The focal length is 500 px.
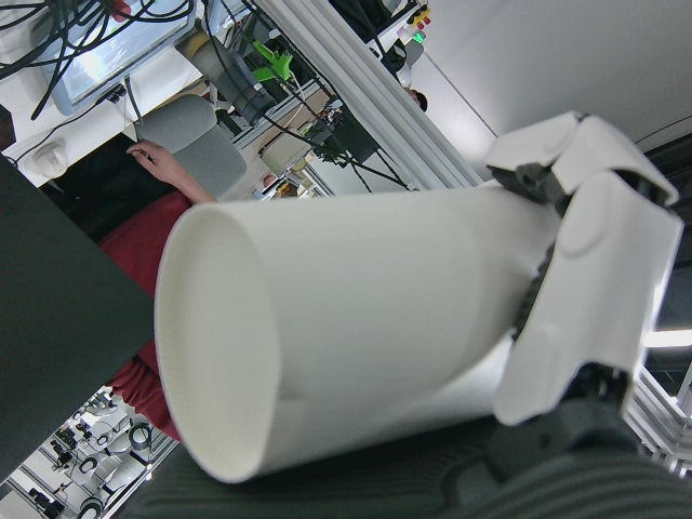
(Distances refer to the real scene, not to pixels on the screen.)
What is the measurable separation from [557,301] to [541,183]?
0.032 m

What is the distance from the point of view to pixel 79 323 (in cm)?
56.3

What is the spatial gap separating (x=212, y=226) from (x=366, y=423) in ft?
0.160

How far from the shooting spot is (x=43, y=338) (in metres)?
0.551

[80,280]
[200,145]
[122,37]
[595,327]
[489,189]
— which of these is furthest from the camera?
[200,145]

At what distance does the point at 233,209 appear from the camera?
3.74 inches

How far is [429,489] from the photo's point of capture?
94mm

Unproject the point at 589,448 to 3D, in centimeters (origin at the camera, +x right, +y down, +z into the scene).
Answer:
(3.8, 3.0, 8.0)

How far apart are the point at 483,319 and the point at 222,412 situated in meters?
0.056

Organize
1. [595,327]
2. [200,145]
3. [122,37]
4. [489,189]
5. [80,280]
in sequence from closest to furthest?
[595,327] < [489,189] < [80,280] < [122,37] < [200,145]

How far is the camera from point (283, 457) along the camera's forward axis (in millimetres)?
92

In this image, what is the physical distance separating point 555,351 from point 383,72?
0.551 meters

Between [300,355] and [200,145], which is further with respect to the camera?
[200,145]

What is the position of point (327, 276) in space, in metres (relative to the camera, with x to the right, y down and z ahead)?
(-0.004, 0.003, 0.092)

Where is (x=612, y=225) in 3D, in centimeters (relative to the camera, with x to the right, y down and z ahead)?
(4.7, -0.7, 8.9)

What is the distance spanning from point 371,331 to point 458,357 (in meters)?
0.021

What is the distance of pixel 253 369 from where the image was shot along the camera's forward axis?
0.300 feet

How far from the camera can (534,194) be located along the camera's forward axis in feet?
0.388

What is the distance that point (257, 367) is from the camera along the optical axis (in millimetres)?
91

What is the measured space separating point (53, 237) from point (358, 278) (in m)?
0.588

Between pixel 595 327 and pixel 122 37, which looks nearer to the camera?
pixel 595 327

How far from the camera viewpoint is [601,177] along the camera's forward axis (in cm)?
9.3

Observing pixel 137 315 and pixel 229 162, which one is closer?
pixel 137 315
